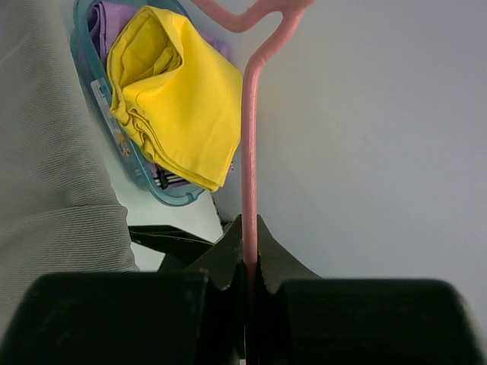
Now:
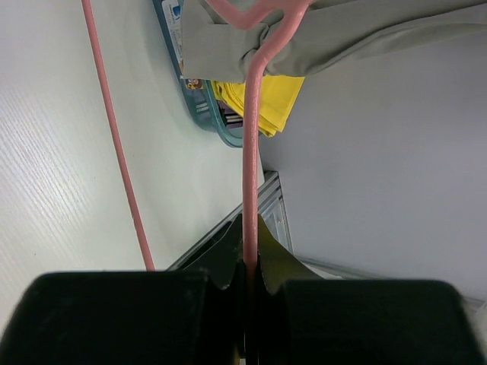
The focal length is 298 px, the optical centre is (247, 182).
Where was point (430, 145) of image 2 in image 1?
[369, 185]
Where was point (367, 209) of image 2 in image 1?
[325, 252]
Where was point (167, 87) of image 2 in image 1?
[104, 156]
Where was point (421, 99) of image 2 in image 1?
[351, 143]
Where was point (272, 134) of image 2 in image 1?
[214, 189]
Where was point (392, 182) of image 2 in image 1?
[343, 223]
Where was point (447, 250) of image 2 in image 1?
hidden
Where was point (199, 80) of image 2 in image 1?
[131, 149]
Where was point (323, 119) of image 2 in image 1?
[270, 168]
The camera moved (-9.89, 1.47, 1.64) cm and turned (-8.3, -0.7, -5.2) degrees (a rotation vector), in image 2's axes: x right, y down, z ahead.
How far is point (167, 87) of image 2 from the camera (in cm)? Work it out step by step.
In image 1: (104, 156)
Lens distortion: small
With the camera's turn undone = (104, 156) rotated by (8.3, 0.7, 5.2) degrees = (110, 99)
Shift in x = 110 - 167 = -57 px
Pixels from centre = 110 - 247 = -137 px
Depth = (focal length * move right - pixels from centre * move ahead) / shift = (298 * (-9.89) - (-137) * 1.64) / (-57) = (-2947.22 - (-224.68)) / (-57) = -2722.54 / (-57) = 47.8 cm
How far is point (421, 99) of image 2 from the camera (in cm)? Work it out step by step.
In image 1: (351, 143)
Lens distortion: small
With the camera's turn undone = (351, 143) rotated by (8.3, 0.7, 5.2) degrees = (363, 108)
Shift in x = 363 - 421 = -58 px
Pixels from centre = 363 - 247 = 116 px
Depth = (focal length * move right - pixels from centre * move ahead) / shift = (298 * (-9.89) - 116 * 1.64) / (-58) = (-2947.22 - 190.24) / (-58) = -3137.46 / (-58) = 54.1 cm
